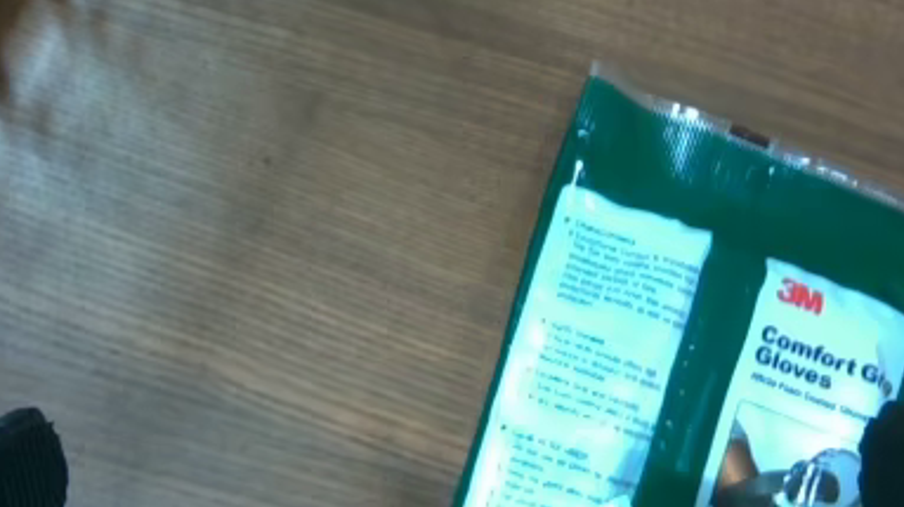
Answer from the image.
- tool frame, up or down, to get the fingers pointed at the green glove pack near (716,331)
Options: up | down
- down
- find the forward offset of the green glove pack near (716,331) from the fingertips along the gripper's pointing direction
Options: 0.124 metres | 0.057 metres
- 0.124 metres
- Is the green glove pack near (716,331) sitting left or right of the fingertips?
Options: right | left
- right
